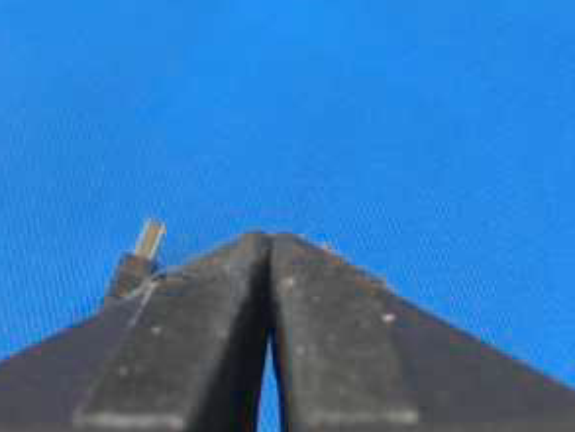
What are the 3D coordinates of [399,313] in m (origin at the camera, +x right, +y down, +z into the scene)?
(0.010, 0.009, 0.115)

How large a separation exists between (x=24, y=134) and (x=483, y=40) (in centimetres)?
12.4

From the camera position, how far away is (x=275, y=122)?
304mm

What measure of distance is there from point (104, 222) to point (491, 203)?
0.092m

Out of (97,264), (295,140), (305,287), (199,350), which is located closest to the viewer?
(199,350)

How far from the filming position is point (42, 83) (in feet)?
0.974

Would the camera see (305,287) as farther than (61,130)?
No

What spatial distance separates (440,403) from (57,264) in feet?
0.618

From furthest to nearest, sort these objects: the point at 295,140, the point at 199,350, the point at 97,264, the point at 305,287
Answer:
the point at 295,140, the point at 97,264, the point at 305,287, the point at 199,350

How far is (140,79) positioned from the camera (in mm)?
304

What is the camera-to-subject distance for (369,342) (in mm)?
104

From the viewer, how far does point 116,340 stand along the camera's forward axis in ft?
0.341

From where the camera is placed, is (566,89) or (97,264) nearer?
(97,264)

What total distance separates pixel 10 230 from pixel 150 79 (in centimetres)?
5.6

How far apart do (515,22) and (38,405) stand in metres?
0.276

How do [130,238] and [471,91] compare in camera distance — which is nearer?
[130,238]

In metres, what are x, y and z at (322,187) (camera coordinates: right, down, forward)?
(0.008, -0.007, 0.295)

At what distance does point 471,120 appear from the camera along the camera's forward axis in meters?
0.318

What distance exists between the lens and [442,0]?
342mm

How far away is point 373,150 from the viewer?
0.305 m

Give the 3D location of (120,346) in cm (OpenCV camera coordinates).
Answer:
(-1.3, 1.0, 10.2)

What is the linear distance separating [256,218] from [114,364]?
0.189 metres

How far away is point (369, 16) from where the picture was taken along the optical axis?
1.092 feet
